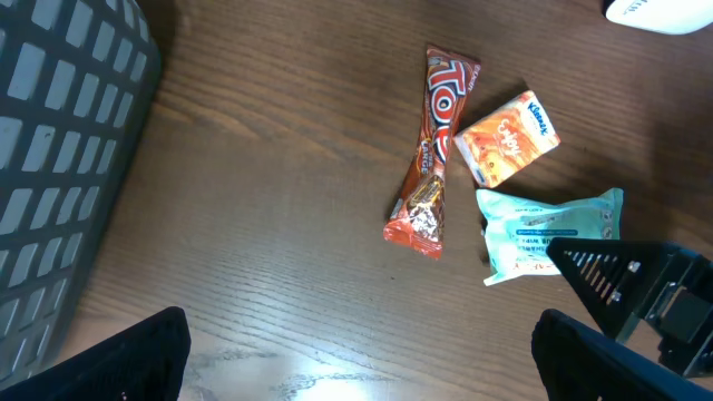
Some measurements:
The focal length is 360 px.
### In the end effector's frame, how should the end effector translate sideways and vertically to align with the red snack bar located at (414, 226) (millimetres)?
right 46 / down 79

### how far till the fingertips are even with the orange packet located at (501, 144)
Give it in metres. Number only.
0.217

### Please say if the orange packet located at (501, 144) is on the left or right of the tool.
right

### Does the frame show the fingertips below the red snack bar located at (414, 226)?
yes

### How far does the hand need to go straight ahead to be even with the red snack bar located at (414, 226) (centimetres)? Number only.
19.0

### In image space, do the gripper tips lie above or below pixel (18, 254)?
below

